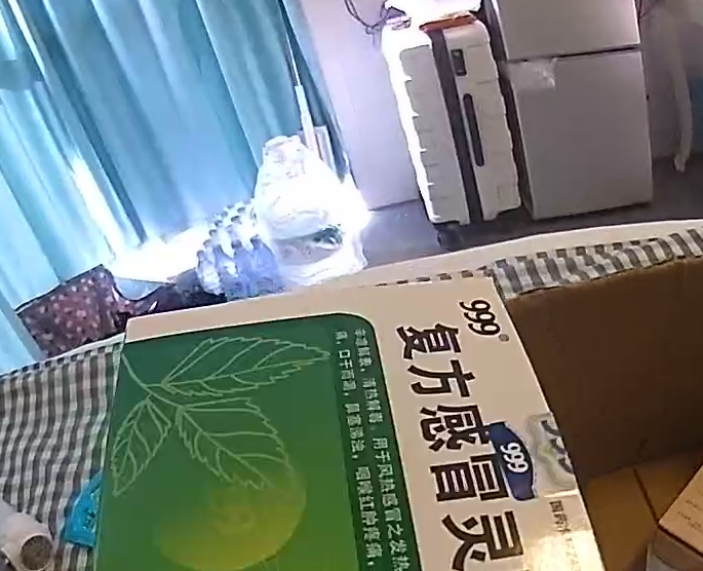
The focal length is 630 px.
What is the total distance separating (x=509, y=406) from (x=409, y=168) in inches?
82.34

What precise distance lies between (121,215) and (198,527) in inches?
94.12

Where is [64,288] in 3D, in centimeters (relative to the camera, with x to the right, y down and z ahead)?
(-89.5, -2.8, 185.6)

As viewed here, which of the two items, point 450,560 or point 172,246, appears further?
point 172,246

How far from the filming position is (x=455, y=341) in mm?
109

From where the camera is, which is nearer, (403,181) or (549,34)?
(549,34)

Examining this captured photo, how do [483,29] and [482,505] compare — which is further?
[483,29]

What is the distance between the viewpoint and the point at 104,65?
203.0cm

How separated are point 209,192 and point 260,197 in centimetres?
65.0

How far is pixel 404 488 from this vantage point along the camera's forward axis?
0.280ft

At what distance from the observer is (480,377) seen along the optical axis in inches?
4.02

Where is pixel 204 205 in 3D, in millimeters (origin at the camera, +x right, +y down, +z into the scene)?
(-543, -312, 2339)

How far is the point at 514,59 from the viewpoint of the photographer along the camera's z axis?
159.6 cm

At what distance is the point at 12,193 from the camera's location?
1797mm

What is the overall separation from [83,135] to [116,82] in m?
0.223

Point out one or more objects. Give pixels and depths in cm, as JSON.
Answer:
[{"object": "green medicine box", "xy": [339, 540], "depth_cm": 8.0}]

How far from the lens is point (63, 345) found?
5.854ft

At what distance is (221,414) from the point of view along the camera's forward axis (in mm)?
100
